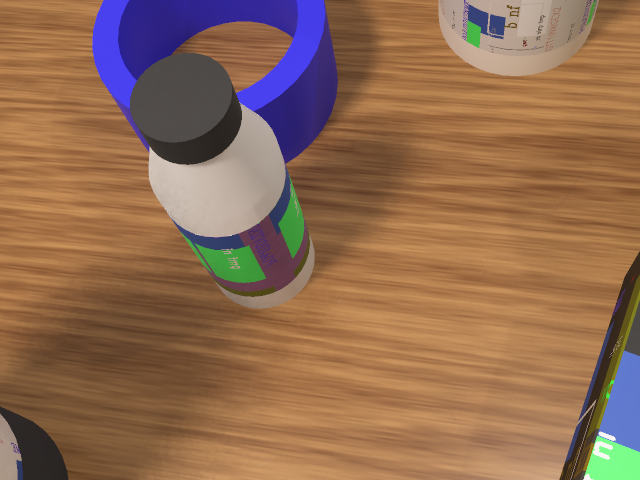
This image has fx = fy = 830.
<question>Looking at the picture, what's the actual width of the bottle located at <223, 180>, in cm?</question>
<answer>4.2cm.</answer>
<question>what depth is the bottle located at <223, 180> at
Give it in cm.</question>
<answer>25.2cm.</answer>
